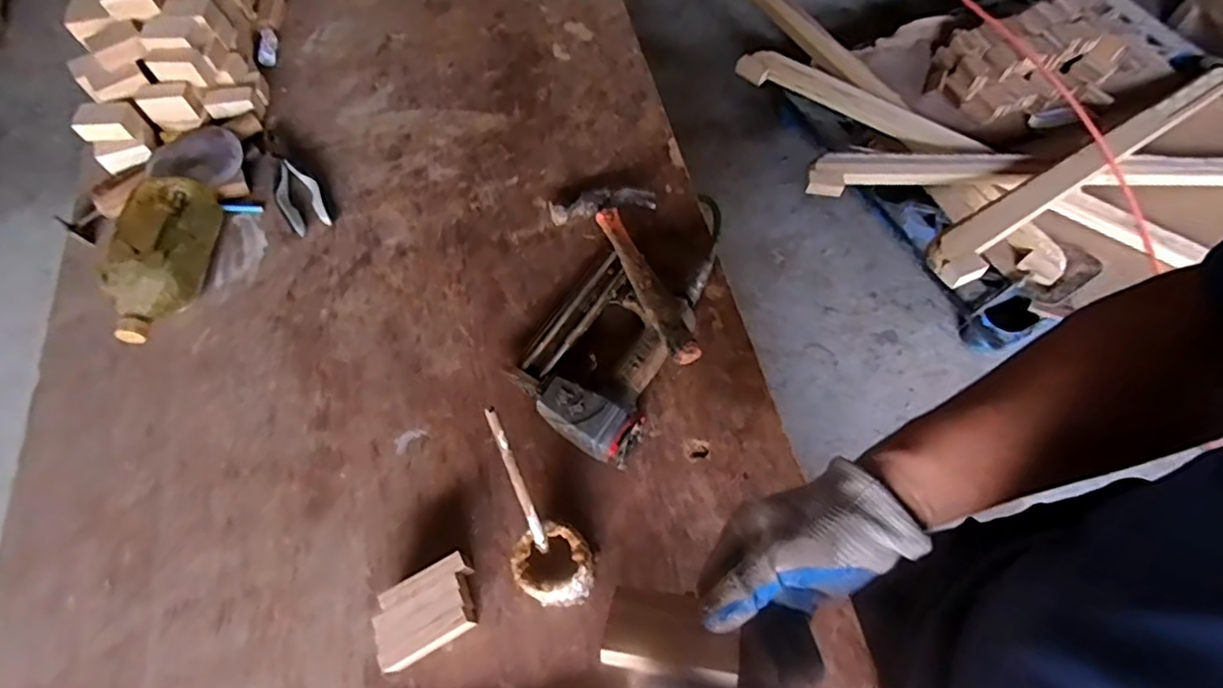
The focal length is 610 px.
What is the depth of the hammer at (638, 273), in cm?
71.1
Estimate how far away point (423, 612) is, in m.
0.55
